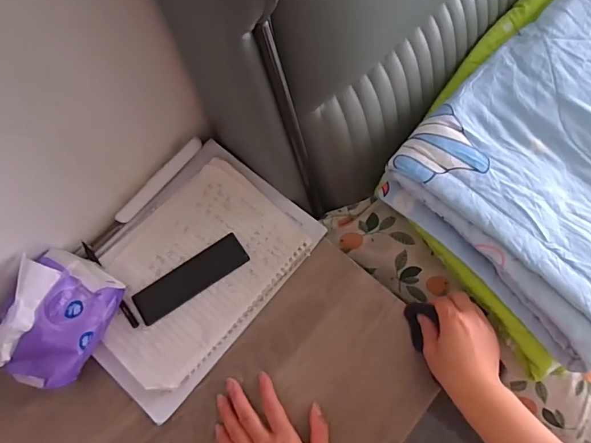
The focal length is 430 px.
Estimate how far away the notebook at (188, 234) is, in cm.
52.6
